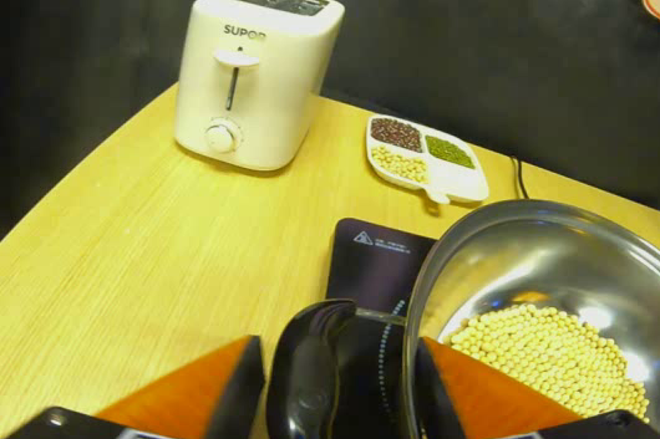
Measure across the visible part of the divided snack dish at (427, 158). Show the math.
Actual span ≈ 16.7 cm
Edge pixels: (365, 134), (488, 190)
Apparent span = √((488 - 365)² + (190 - 134)²) = 135 px
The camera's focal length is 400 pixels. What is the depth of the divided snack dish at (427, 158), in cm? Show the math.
Distance from the camera = focal length × actual span / apparent span = 400 × 16.7 / 135 = 49.5 cm
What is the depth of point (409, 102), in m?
0.566
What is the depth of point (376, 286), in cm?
22.6
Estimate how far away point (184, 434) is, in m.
0.071
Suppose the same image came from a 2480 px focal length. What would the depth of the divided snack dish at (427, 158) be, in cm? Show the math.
Distance from the camera = focal length × actual span / apparent span = 2480 × 16.7 / 135 = 306.8 cm
